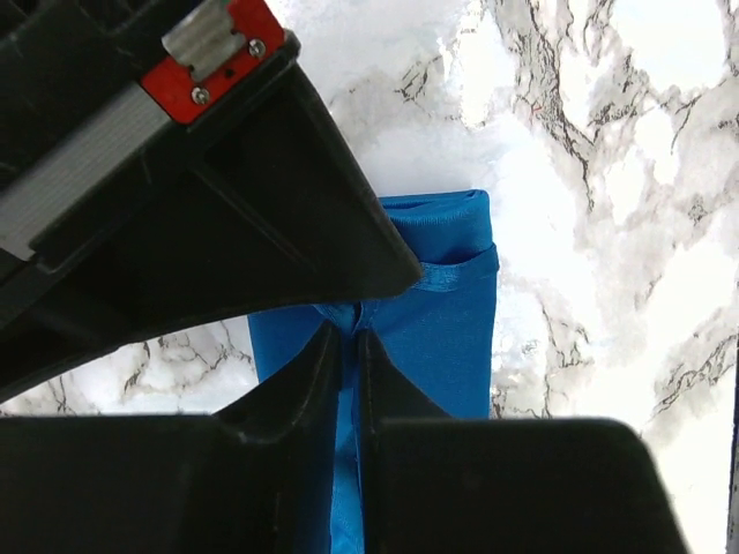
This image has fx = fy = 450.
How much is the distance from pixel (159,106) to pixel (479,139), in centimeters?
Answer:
Roughly 12.6cm in a straight line.
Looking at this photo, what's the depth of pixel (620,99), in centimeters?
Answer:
16.1cm from the camera.
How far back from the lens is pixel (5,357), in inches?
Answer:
It's roughly 3.3in from the lens.
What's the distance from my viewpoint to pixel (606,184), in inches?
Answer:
Around 6.6in.
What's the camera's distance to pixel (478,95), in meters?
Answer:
That's 0.159m.
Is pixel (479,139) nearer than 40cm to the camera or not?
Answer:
yes
